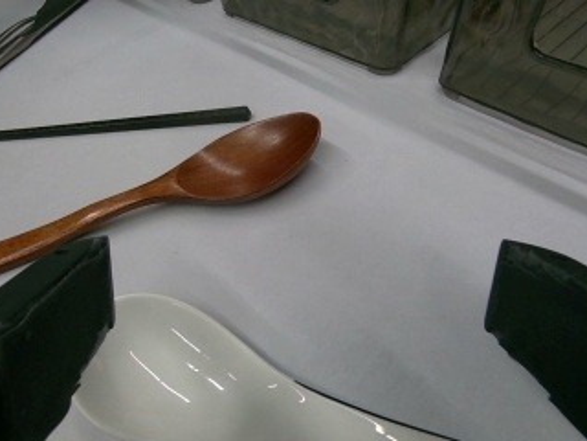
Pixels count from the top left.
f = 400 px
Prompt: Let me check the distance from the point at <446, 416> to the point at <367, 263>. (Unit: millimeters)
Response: Around 54 millimeters.

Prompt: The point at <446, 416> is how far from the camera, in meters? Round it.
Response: Depth: 0.12 meters.

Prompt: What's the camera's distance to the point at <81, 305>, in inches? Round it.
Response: Depth: 3 inches.

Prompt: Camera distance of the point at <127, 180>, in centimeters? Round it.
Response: About 19 centimeters from the camera.

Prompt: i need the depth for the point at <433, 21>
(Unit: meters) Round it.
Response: About 0.22 meters from the camera.

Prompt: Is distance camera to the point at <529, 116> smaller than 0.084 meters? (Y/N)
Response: N

